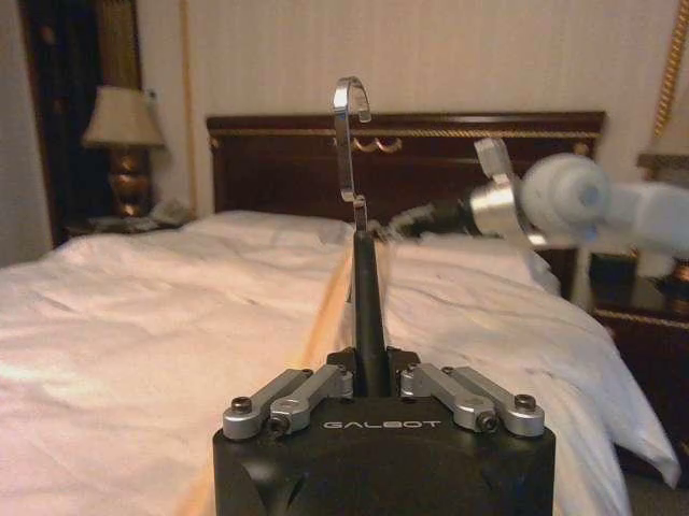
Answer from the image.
Please report the distance between the lens and the spot at pixel (609, 51). No need to be exact. Write numbers in words.
one hundred sixty-one centimetres
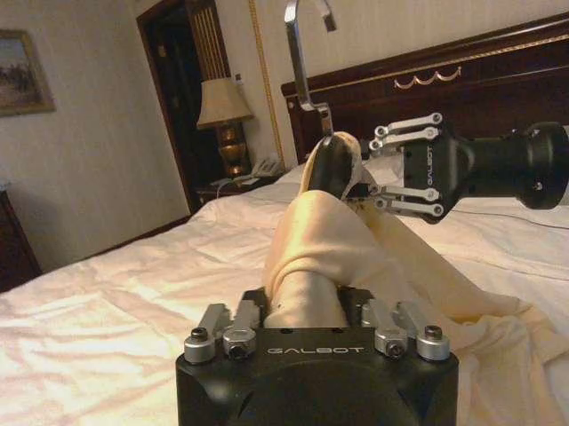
Please report the distance between the lens and the spot at pixel (172, 285). No need to be exact. Write numbers in words.
one hundred six centimetres
